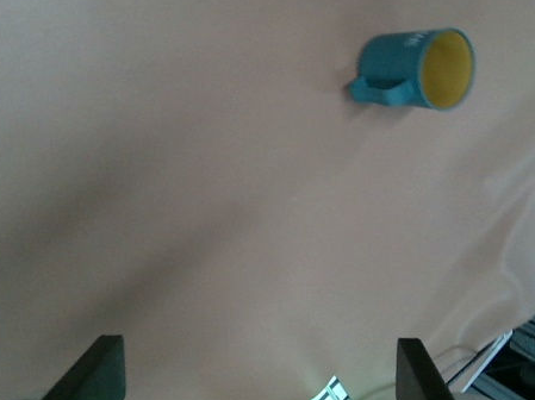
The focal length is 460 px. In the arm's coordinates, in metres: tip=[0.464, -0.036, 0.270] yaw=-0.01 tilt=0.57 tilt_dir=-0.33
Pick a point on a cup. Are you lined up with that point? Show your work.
Cup: pixel (415, 68)
Going straight down, the gripper lands at: (109, 176)
Offset right in the image ≈ 0.266 m
Offset up in the image ≈ 0.083 m
Image right, in the arm's axes = (cos(yaw), sin(yaw)) = (cos(-0.01), sin(-0.01)) = (1.000, -0.010)
Image up, in the arm's axes = (-sin(yaw), cos(yaw)) = (0.010, 1.000)
Move = offset right × image right + offset up × image up = 0.266 × (1.000, -0.010) + 0.083 × (0.010, 1.000) = (0.267, 0.080) m
Goal = tip + move = (0.464, -0.036) + (0.267, 0.080) = (0.731, 0.044) m
Length of the move = √(0.267² + 0.080²) = 0.279 m
Lined up (within 0.02 m)? 0.279 ≥ 0.02, so no
